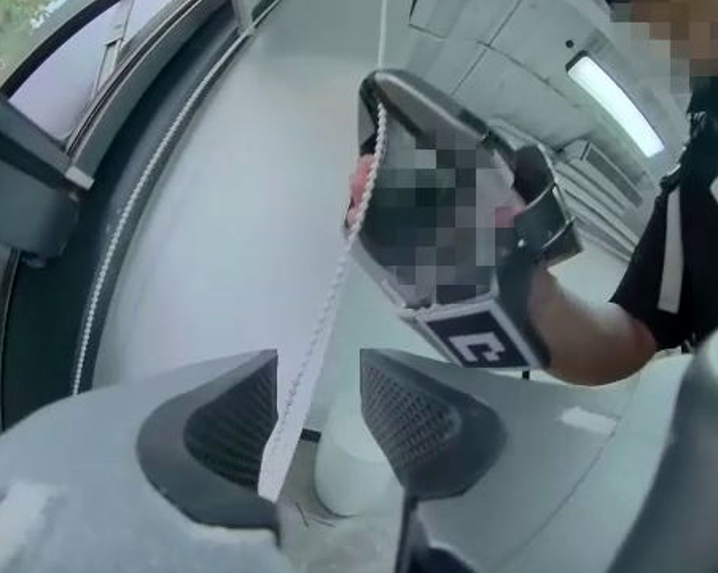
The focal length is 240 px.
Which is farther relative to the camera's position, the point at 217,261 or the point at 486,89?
the point at 486,89

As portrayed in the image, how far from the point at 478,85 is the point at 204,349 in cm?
219.9

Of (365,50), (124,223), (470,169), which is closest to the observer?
(470,169)

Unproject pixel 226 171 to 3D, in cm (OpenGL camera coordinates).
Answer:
(-13.5, 11.8, -20.4)

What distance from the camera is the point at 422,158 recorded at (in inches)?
4.98

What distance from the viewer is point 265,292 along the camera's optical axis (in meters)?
0.213

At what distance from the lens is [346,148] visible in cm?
23.5

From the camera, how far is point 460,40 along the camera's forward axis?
1.052m

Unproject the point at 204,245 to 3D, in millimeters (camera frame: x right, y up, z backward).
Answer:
(-148, 35, -199)

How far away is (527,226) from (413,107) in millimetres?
88

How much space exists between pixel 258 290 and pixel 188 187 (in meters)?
0.134

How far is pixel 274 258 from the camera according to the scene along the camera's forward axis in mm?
216

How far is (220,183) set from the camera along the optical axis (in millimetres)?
202

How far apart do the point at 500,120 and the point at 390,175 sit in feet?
7.469

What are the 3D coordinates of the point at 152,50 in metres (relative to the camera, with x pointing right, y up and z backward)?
(-0.197, 0.229, -0.108)

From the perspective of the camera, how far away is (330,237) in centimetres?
22.9

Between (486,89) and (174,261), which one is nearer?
(174,261)

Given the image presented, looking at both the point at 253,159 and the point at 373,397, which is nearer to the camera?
the point at 373,397

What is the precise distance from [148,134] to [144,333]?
20.5 cm

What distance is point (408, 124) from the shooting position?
4.74 inches

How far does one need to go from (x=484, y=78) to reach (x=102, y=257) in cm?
220.3

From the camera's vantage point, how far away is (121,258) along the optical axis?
171 mm

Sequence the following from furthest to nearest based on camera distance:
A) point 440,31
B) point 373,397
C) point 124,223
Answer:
point 440,31, point 124,223, point 373,397
